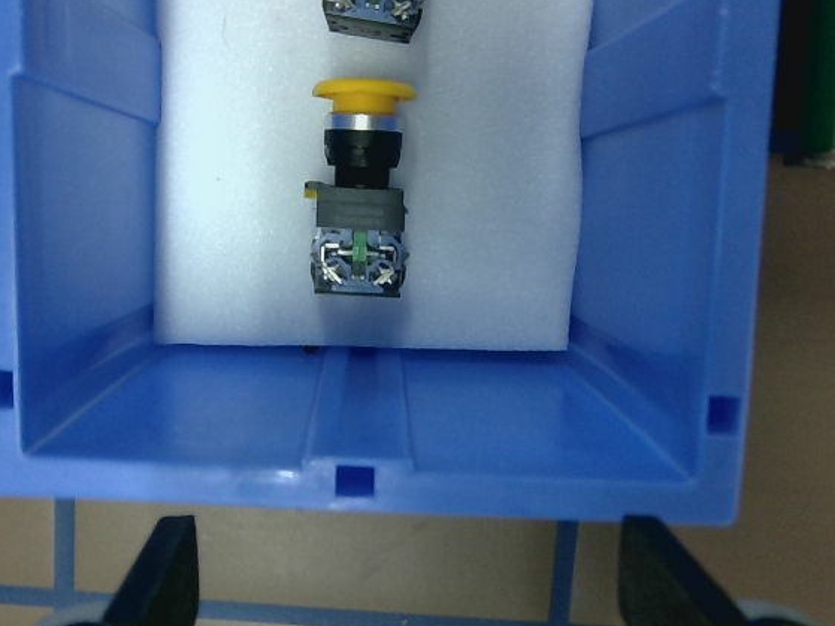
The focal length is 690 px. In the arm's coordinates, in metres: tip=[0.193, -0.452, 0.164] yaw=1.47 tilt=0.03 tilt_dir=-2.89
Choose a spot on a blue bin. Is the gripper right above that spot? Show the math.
Blue bin: at (73, 218)
Where the gripper would land: (409, 488)
Gap right in the image ≈ -0.099 m
Gap up in the image ≈ 0.074 m
Image right, in the arm's axes = (cos(yaw), sin(yaw)) = (cos(1.47), sin(1.47)) = (0.101, 0.995)
Image up, in the arm's axes = (-sin(yaw), cos(yaw)) = (-0.995, 0.101)
Move = gap right * image right + gap up * image up = -0.099 * (0.101, 0.995) + 0.074 * (-0.995, 0.101) = (-0.084, -0.091) m
Goal = tip + move = (0.193, -0.452) + (-0.084, -0.091) = (0.109, -0.543) m
Distance to move = sqrt((-0.084)^2 + (-0.091)^2) = 0.124 m
Lined up (within 0.02 m)? 0.124 >= 0.02, so no
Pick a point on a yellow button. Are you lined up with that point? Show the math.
Yellow button: at (360, 203)
Where the gripper would land: (409, 488)
Gap right in the image ≈ -0.012 m
Gap up in the image ≈ 0.078 m
Image right, in the arm's axes = (cos(yaw), sin(yaw)) = (cos(1.47), sin(1.47)) = (0.101, 0.995)
Image up, in the arm's axes = (-sin(yaw), cos(yaw)) = (-0.995, 0.101)
Move = gap right * image right + gap up * image up = -0.012 * (0.101, 0.995) + 0.078 * (-0.995, 0.101) = (-0.079, -0.004) m
Goal = tip + move = (0.193, -0.452) + (-0.079, -0.004) = (0.114, -0.456) m
Distance to move = sqrt((-0.079)^2 + (-0.004)^2) = 0.079 m
Lined up (within 0.02 m)? 0.079 >= 0.02, so no
